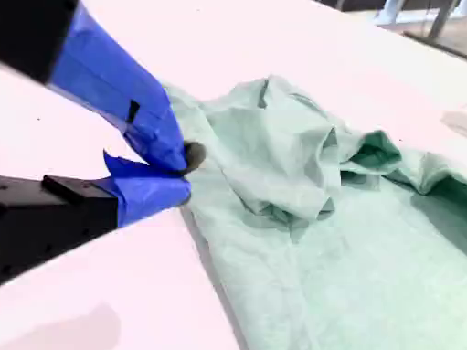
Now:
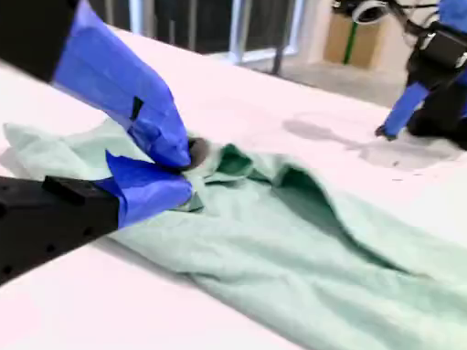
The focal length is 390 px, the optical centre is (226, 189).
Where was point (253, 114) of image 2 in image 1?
[404, 96]
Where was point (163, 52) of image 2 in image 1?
[309, 13]
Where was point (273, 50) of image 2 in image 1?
[437, 11]
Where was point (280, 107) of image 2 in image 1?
[440, 89]
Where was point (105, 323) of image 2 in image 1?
[203, 331]
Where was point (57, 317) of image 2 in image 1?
[157, 313]
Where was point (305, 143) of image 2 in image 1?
out of view
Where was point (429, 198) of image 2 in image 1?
out of view
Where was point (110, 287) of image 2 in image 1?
[213, 289]
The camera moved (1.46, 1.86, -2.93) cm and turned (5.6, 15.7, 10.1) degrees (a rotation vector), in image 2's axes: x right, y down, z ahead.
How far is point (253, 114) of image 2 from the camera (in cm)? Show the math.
Same point in image 1: (404, 96)
Lens distortion: too large to triangulate
Estimated depth ≈ 49.1 cm
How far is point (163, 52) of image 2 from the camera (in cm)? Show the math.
Same point in image 1: (309, 13)
Lens distortion: too large to triangulate
Estimated depth ≈ 75.0 cm
